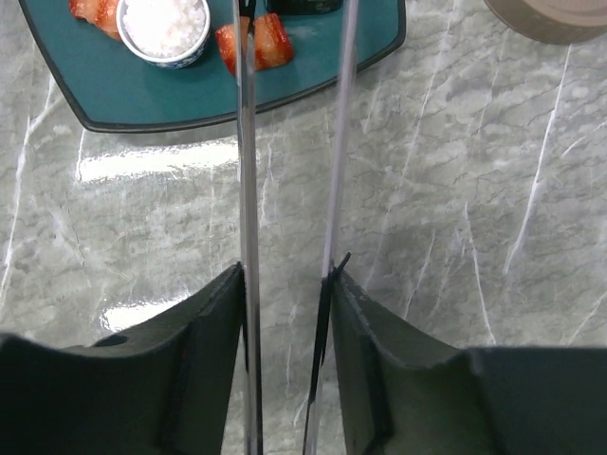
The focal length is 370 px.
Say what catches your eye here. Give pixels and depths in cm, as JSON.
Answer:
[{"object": "teal plate", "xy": [123, 95], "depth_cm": 18.3}, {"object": "white rice round", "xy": [167, 23], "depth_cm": 16.8}]

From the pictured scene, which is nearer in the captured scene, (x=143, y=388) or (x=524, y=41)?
(x=143, y=388)

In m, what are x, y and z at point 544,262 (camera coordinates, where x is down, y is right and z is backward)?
(0.019, 0.147, -0.222)

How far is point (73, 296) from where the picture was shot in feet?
0.68

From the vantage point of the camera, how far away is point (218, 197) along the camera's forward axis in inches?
8.22

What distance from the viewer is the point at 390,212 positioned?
0.21 m

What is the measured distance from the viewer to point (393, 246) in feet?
0.71

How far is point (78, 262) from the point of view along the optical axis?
20.6 cm

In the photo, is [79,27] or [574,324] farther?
[574,324]

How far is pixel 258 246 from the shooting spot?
21.1cm

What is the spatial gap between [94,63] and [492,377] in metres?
0.21

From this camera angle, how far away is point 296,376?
0.22 metres

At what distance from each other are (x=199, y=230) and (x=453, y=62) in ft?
0.57

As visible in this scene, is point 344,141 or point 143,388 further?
point 344,141

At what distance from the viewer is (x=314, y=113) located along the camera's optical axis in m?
0.21

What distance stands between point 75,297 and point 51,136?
0.09m

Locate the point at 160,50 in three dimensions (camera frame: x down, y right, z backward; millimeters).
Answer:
(-82, -65, -168)

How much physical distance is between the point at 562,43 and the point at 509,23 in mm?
34
